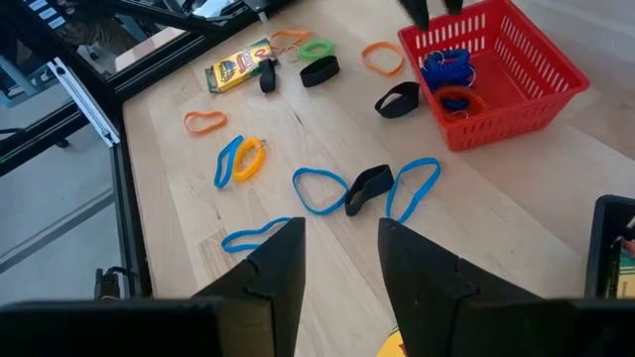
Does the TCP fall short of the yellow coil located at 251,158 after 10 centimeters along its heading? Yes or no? Yes.
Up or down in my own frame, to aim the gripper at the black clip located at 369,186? Down.
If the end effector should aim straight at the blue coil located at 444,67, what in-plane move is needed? Right: 12.3 centimeters, then up: 4.5 centimeters.
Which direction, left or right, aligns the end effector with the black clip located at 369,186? Right.
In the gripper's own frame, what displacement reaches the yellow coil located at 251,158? Left: 8.9 centimeters, then down: 6.0 centimeters, then forward: 27.8 centimeters.
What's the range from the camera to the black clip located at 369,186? 30.2 centimeters.
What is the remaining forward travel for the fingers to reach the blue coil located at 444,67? 25.9 centimeters.
